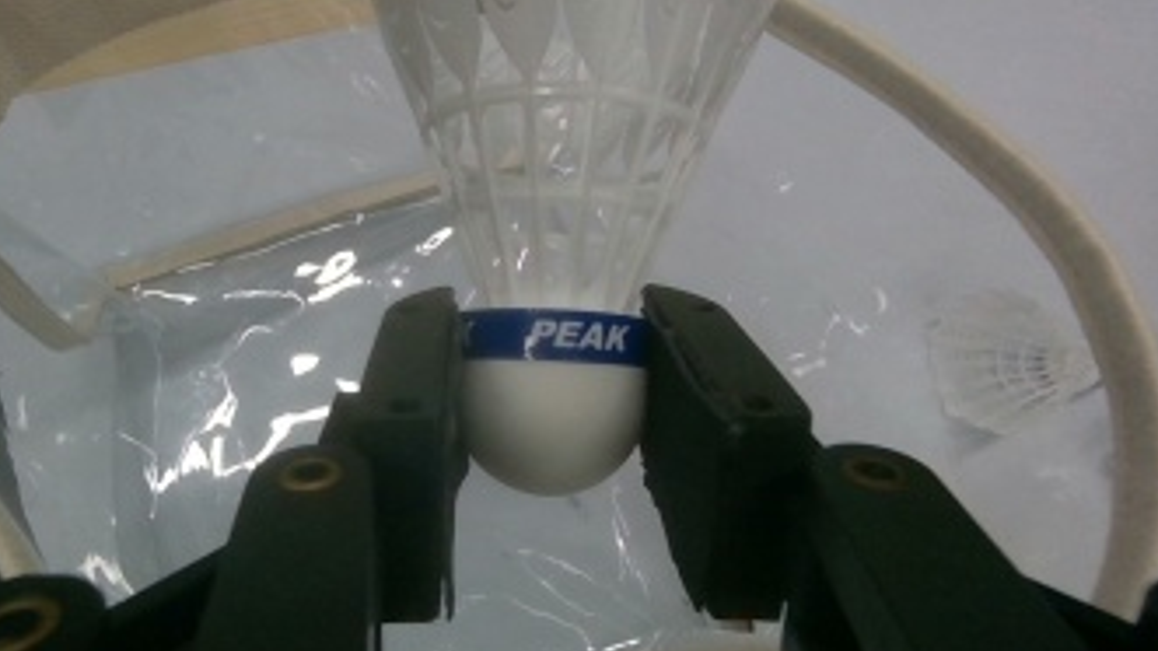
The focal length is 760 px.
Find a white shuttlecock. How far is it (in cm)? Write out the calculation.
Pixel: (1012, 365)
Endpoints: (974, 294), (1036, 419)
Span in the image = sqrt((1036 - 974)^2 + (419 - 294)^2) = 140 px
Real span: about 6.4 cm
Depth = focal length * real span / span in the image = 760 * 6.4 / 140 = 34.7 cm
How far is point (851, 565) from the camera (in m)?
0.062
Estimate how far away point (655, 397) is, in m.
0.094
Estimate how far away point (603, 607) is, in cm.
31.2
